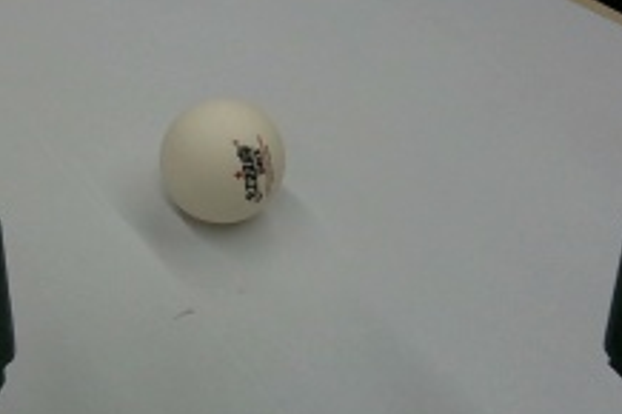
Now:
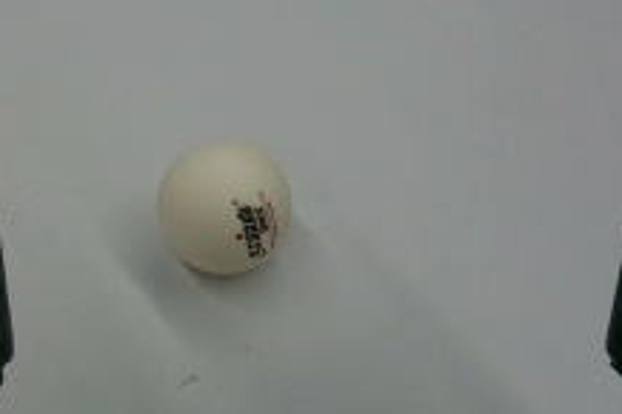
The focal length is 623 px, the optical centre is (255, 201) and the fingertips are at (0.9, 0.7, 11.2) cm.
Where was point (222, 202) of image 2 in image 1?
[223, 145]
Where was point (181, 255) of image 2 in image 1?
[178, 204]
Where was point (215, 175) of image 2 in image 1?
[217, 123]
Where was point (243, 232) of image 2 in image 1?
[242, 171]
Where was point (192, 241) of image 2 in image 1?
[190, 189]
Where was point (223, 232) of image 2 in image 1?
[223, 171]
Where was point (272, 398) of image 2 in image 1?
[264, 331]
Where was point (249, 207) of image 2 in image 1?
[248, 147]
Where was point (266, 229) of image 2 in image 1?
[263, 172]
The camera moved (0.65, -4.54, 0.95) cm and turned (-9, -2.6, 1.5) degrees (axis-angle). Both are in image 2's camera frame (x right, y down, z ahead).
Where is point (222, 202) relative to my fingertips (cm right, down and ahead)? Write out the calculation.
In image 1: (223, 145)
Lens distortion: small
Corrected for the turn = (223, 145) rotated by (9, 2.6, -1.5) degrees = (248, 45)
Disparity in y = 45 - 202 = -157 px
Pixels from centre = 45 - 201 = -156 px
Depth = (focal length * move down - pixels from centre * move ahead) / disparity = (623 * (-4.54) - (-156) * 0.95) / (-157) = (-2828.42 - (-148.2)) / (-157) = -2680.22 / (-157) = 17.1 cm
Right of the camera = (x - centre x) * depth / focal length = (222 - 255) * 17.1 / 623 = -0.9 cm
Down from the camera = (y - centre y) * depth / focal length = (202 - 201) * 17.1 / 623 = 0.0 cm
Offset = (right, down, depth) - fingertips = (-0.9, 0.0, 17.1) - (0.9, 0.7, 11.2) = (-1.8, -0.7, 5.9) cm
Between the fingers? no
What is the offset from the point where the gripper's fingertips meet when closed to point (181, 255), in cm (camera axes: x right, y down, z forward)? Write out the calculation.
In image 1: (178, 204)
Lens distortion: small
Corrected for the turn = (178, 204) rotated by (9, 2.6, -1.5) degrees = (205, 107)
Disparity in y = 107 - 255 = -148 px
Pixels from centre = 107 - 201 = -94 px
Depth = (focal length * move down - pixels from centre * move ahead) / disparity = (623 * (-4.54) - (-94) * 0.95) / (-148) = (-2828.42 - (-89.3)) / (-148) = -2739.12 / (-148) = 18.5 cm
Right of the camera = (x - centre x) * depth / focal length = (181 - 255) * 18.5 / 623 = -2.2 cm
Down from the camera = (y - centre y) * depth / focal length = (255 - 201) * 18.5 / 623 = 1.6 cm
Offset = (right, down, depth) - fingertips = (-2.2, 1.6, 18.5) - (0.9, 0.7, 11.2) = (-3.1, 0.9, 7.3) cm
Between the fingers? no
